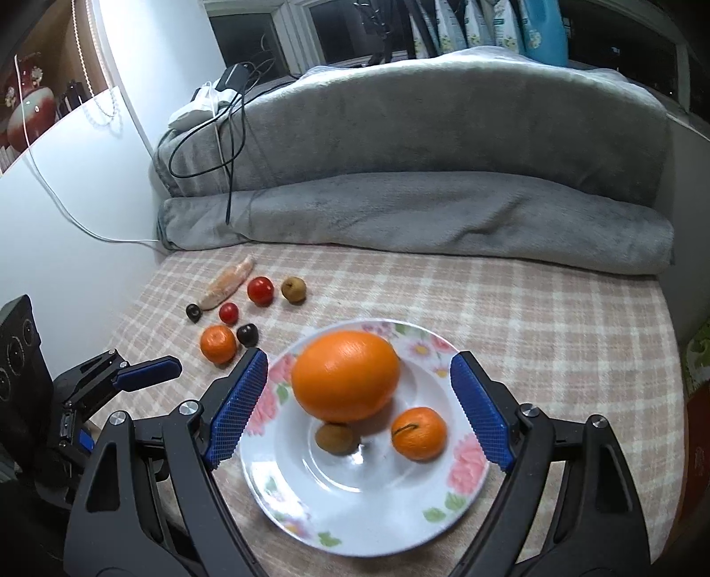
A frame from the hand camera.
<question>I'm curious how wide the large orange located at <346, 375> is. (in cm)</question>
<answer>7.1 cm.</answer>
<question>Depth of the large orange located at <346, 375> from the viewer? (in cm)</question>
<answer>15.6 cm.</answer>
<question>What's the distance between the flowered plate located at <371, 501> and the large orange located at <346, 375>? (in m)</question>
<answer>0.094 m.</answer>
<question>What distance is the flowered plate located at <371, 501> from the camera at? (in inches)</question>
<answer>5.5 in.</answer>
